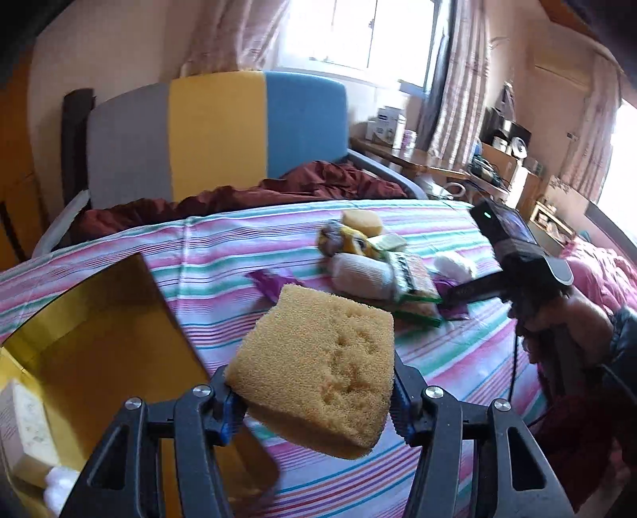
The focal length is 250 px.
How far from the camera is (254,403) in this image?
0.247 feet

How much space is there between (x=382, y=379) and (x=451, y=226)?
1.792 feet

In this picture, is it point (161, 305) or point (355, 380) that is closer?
point (355, 380)

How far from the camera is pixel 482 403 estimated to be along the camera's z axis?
19.0 cm

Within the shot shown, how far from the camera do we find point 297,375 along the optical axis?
8.2cm

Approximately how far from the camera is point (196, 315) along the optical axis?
245 millimetres

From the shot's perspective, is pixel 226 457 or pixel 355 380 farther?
pixel 226 457

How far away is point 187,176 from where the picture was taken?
2.471 feet

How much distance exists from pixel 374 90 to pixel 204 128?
1029 mm

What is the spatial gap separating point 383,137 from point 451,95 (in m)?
0.672

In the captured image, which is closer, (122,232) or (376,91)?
(122,232)

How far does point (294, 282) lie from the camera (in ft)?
0.865

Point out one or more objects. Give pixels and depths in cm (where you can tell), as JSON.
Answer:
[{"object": "open gold-lined box", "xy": [92, 339]}, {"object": "maroon cloth", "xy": [279, 191]}, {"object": "yellow sponge", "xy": [315, 371], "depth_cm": 8.4}]

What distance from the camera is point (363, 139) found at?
4.072ft

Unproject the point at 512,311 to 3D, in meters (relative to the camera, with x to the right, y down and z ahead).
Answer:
(0.200, 0.033, 0.188)

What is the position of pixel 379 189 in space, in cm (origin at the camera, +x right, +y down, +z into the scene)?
(19.6, -27.7, 71.0)

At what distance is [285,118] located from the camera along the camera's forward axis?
0.797 m

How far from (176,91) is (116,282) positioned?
0.818 metres
